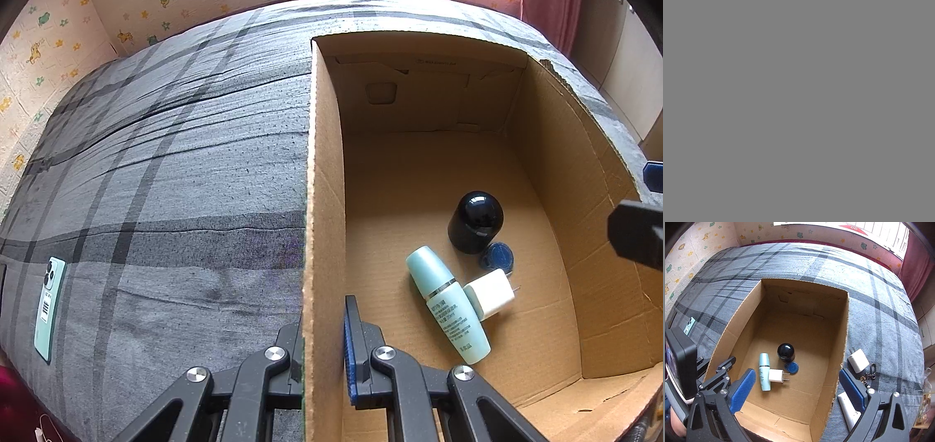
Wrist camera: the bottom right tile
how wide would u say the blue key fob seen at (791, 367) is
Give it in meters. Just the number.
0.03
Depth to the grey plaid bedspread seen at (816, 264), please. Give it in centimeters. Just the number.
42
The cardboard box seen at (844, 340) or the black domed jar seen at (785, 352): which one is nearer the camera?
cardboard box
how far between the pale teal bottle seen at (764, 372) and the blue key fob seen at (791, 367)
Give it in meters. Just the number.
0.06
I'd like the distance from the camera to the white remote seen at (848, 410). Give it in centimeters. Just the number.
18
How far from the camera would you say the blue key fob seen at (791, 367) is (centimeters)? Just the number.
23
